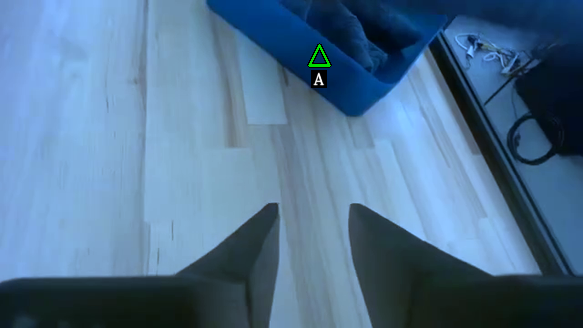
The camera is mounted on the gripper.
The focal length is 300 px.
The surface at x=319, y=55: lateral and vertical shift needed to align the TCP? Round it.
Move 2 centimetres right and 6 centimetres up to align with the surface at x=319, y=55.
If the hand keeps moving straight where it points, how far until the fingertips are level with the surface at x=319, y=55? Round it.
Something like 22 centimetres.
